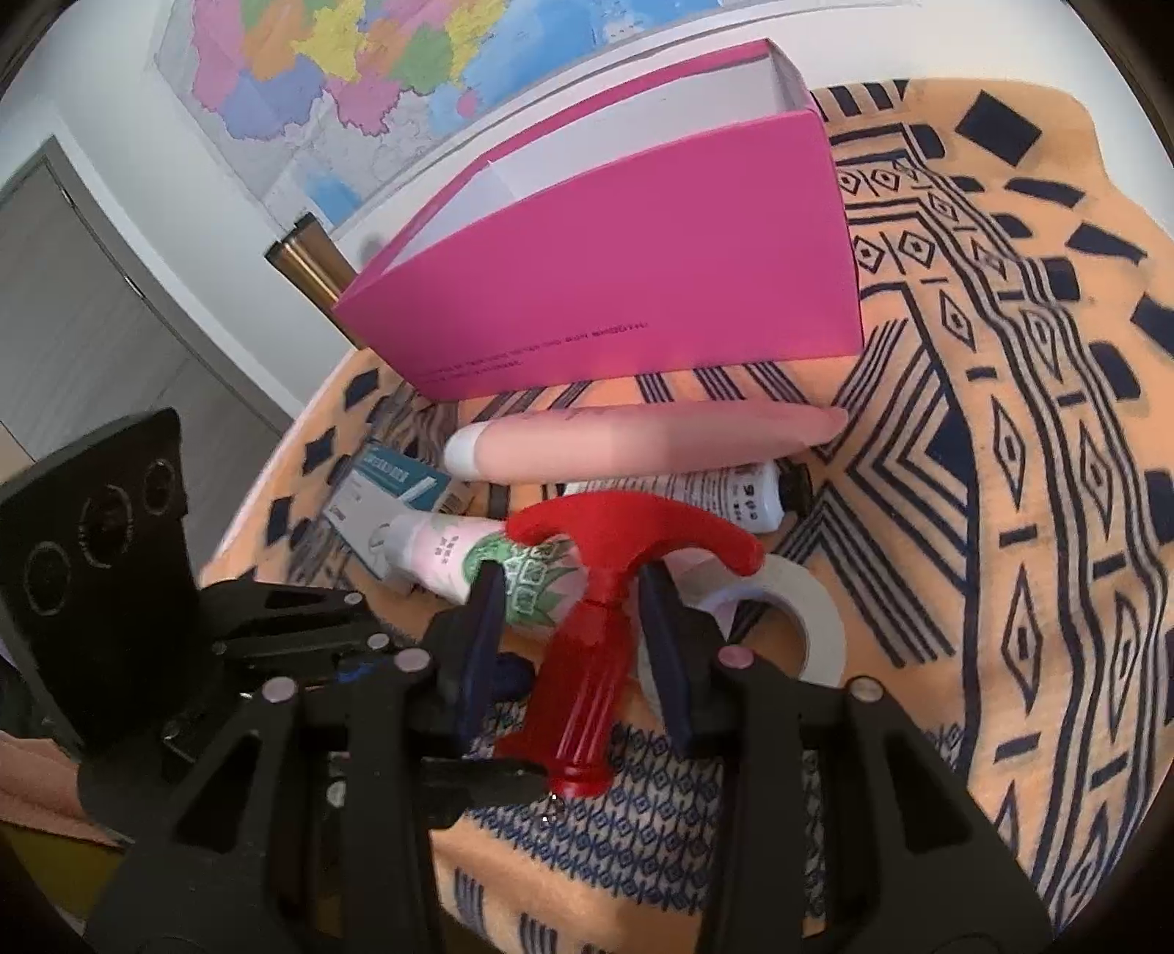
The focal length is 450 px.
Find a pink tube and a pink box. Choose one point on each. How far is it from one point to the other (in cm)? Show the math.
Pink tube: at (698, 435), depth ≈ 13.9 cm
Pink box: at (666, 223), depth ≈ 14.3 cm
Offset across the image ≈ 7.7 cm
Depth offset = 14.3 - 13.9 = 0.4 cm
Total distance = sqrt(offset across the image^2 + depth offset^2) = sqrt(7.7^2 + 0.4^2) = 7.7 cm
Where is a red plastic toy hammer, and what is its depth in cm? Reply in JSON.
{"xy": [617, 531], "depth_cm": 12.3}
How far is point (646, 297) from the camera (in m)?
0.18
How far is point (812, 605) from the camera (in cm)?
10.4
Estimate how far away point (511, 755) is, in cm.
10.7
